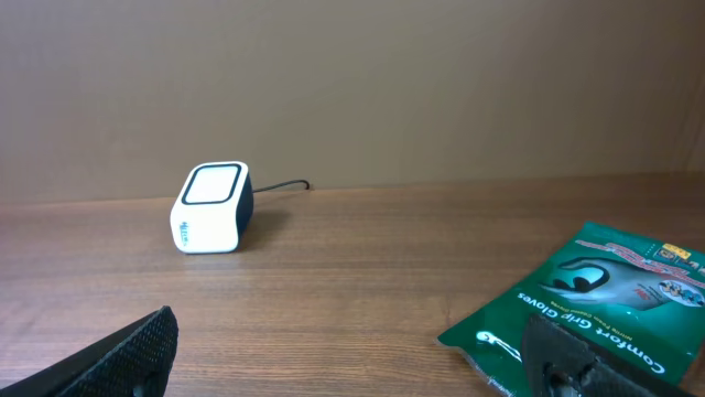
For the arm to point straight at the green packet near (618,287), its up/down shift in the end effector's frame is 14.9 centimetres down.
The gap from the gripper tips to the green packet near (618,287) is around 36.1 centimetres.
